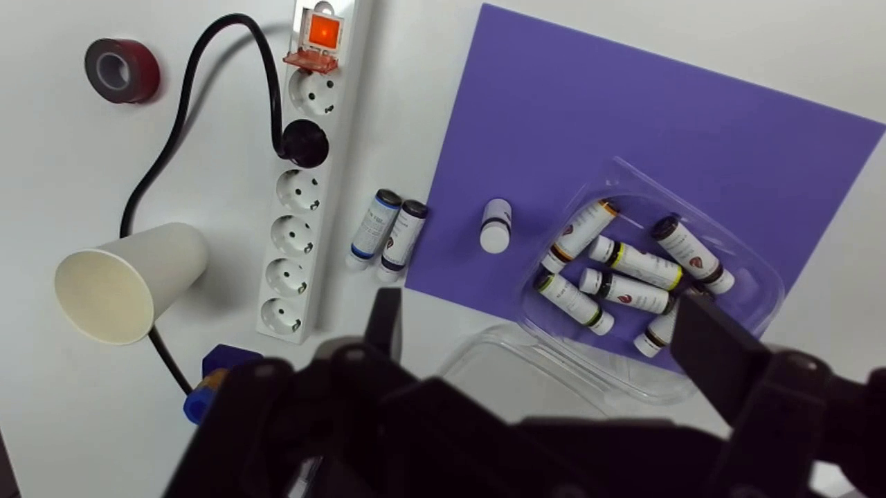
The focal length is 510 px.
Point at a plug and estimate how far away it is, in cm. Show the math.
Location: (304, 144)
Edges: (298, 165), (313, 122)
Span in pixels = √((313 - 298)² + (165 - 122)²) = 46 px
Real span ≈ 3.7 cm
Distance = focal length · real span / span in pixels = 510 · 3.7 / 46 = 41.0 cm
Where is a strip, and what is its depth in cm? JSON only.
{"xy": [297, 214], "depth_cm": 44.1}
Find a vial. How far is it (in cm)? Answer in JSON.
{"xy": [495, 225], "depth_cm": 38.3}
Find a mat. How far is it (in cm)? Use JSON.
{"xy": [567, 90], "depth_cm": 41.0}
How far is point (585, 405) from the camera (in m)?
0.518
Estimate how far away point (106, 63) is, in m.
0.427
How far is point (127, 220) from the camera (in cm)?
50.5
